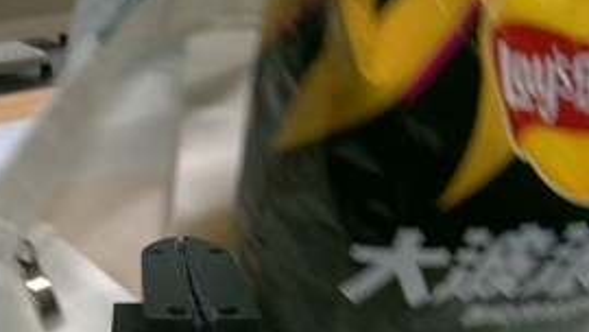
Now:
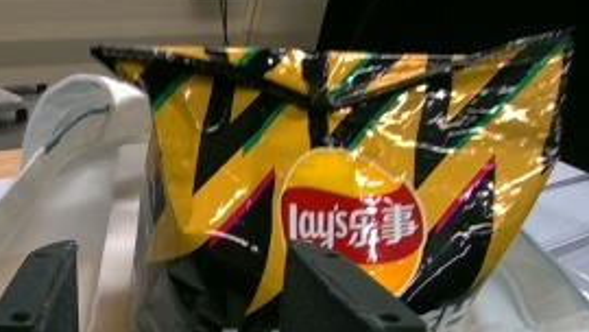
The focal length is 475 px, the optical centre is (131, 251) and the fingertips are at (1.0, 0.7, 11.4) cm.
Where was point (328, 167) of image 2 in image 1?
out of view
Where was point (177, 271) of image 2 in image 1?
[342, 151]
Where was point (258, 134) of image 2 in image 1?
out of view
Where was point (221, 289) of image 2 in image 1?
[401, 172]
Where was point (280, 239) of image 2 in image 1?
[492, 92]
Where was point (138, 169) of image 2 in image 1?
[218, 63]
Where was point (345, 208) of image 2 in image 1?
[566, 52]
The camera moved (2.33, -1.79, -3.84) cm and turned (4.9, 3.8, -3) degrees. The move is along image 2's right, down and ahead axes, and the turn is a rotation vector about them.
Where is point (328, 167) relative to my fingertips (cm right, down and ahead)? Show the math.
In image 1: out of view, so can't triangulate
Depth by eye ≈ 15.8 cm
Right of the camera = (x - centre x) * depth / focal length = (328 - 131) * 15.8 / 475 = 6.6 cm
Down from the camera = (y - centre y) * depth / focal length = (167 - 251) * 15.8 / 475 = -2.8 cm
Offset = (right, down, depth) - fingertips = (6.6, -2.8, 15.8) - (1.0, 0.7, 11.4) = (5.6, -3.5, 4.4) cm
Is that point where the fingertips would close? no
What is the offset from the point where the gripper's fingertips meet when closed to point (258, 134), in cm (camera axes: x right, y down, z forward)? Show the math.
In image 1: out of view, so can't triangulate
Depth by eye ≈ 15.3 cm
Right of the camera = (x - centre x) * depth / focal length = (258 - 131) * 15.3 / 475 = 4.1 cm
Down from the camera = (y - centre y) * depth / focal length = (134 - 251) * 15.3 / 475 = -3.8 cm
Offset = (right, down, depth) - fingertips = (4.1, -3.8, 15.3) - (1.0, 0.7, 11.4) = (3.1, -4.5, 3.9) cm
Is that point where the fingertips would close? no
